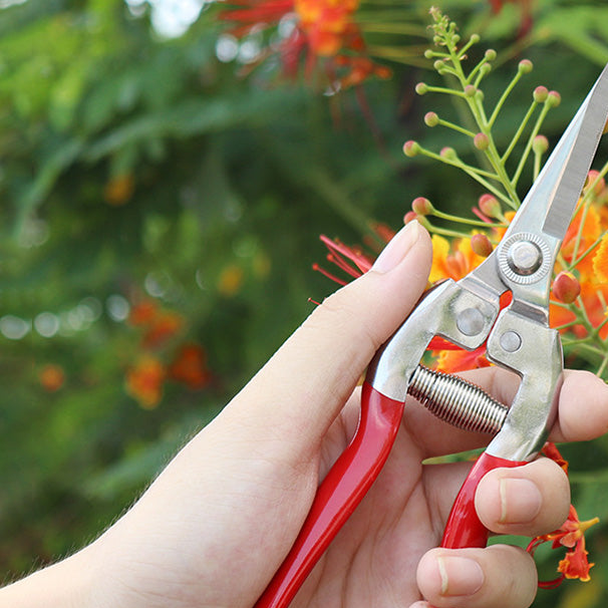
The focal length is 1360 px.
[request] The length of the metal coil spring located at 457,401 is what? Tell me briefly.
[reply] Roughly 24 mm.
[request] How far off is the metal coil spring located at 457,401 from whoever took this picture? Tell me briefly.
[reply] About 326 mm.
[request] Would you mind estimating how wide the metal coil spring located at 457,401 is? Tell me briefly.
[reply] Somewhere near 11 mm.
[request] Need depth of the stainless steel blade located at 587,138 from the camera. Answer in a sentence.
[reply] It's 310 mm away.
